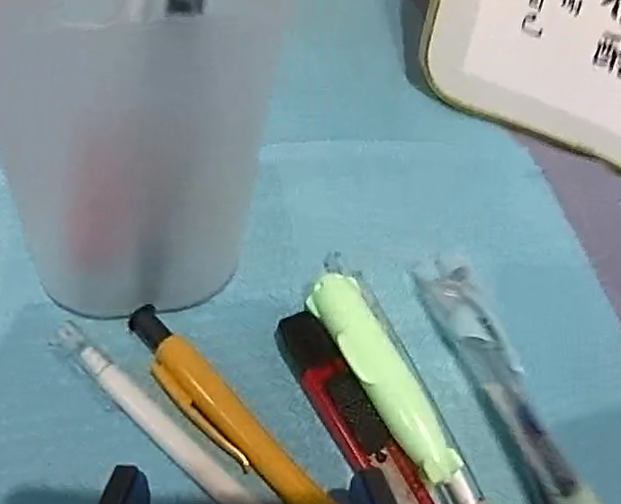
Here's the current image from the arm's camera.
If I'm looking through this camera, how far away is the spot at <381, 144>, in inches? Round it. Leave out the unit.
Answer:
9
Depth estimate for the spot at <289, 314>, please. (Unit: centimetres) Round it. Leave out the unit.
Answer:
17
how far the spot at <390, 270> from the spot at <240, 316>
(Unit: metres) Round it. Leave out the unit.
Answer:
0.06
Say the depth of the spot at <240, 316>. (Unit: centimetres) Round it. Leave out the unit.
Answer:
16
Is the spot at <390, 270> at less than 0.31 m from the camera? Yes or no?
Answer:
yes
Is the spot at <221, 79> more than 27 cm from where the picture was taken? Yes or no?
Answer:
no
